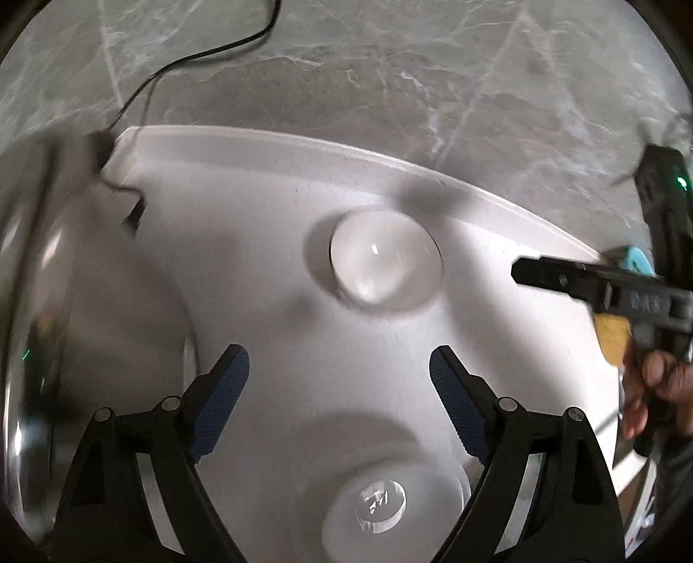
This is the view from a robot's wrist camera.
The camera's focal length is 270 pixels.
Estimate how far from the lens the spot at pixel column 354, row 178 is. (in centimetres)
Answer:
31.1 centimetres
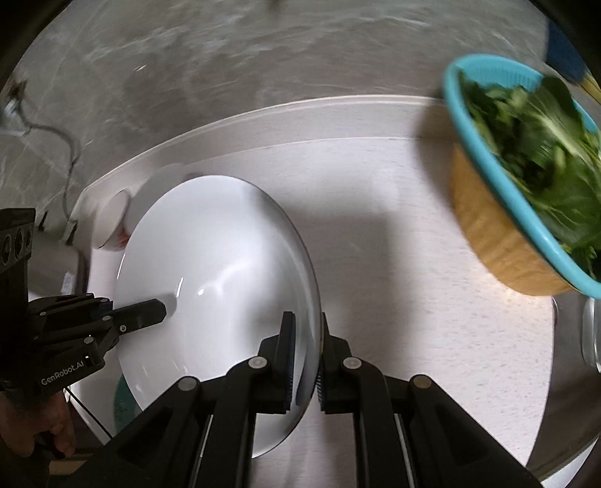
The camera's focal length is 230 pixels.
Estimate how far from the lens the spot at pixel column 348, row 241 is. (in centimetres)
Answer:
23.6 centimetres
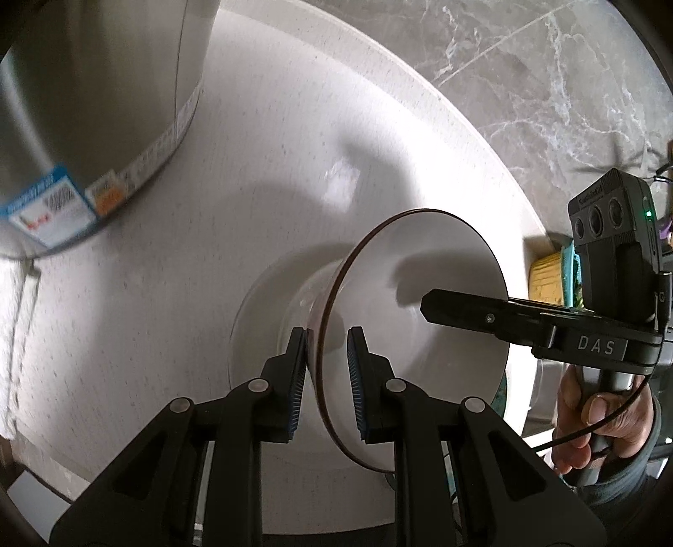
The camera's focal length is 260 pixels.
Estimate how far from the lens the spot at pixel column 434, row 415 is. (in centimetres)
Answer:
6.5 centimetres
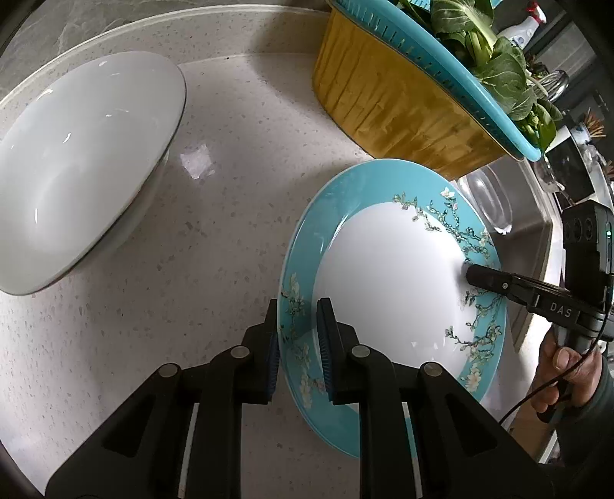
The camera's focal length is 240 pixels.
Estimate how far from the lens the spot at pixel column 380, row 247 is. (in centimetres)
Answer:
13.9 centimetres
